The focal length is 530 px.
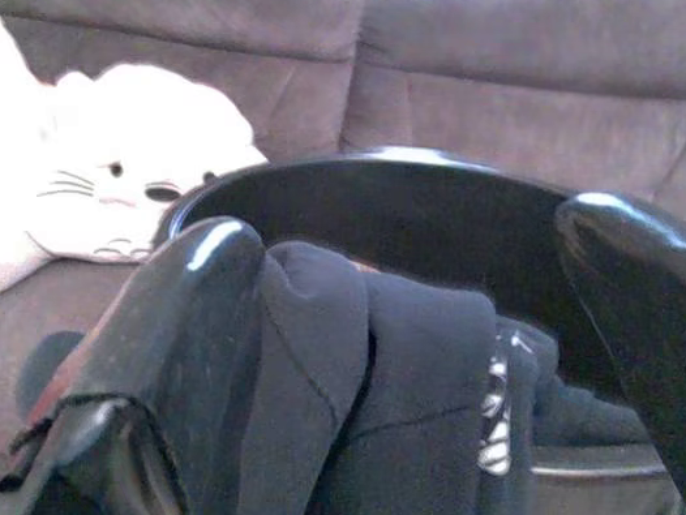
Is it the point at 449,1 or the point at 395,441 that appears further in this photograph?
the point at 449,1

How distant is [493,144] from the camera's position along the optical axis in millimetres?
923

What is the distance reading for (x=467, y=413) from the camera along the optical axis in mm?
135

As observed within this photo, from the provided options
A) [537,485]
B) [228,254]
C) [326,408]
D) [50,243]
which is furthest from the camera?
[50,243]

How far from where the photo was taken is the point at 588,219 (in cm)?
9.4

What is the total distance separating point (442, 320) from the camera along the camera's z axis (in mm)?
150

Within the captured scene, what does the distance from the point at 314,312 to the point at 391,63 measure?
912mm

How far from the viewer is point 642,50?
884 mm

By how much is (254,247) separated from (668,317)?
6.5 cm

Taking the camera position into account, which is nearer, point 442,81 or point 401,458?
point 401,458

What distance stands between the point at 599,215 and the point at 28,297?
28.86 inches

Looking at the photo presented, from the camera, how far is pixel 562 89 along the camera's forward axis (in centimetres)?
91.3

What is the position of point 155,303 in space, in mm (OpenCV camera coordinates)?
(-24, 6, 67)

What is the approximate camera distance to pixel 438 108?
94.0 centimetres

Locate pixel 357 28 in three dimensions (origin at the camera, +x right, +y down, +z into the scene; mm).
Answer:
(28, -425, 974)

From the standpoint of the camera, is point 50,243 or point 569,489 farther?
point 50,243

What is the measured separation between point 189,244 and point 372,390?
0.072 meters

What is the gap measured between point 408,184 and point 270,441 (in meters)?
0.330

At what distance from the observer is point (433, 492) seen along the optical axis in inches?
5.01

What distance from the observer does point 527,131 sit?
91.5cm

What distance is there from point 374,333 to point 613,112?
3.024 feet

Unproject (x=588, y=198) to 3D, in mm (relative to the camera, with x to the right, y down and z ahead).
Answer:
(44, -10, 96)

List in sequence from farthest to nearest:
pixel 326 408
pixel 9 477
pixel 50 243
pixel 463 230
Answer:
pixel 50 243
pixel 463 230
pixel 326 408
pixel 9 477
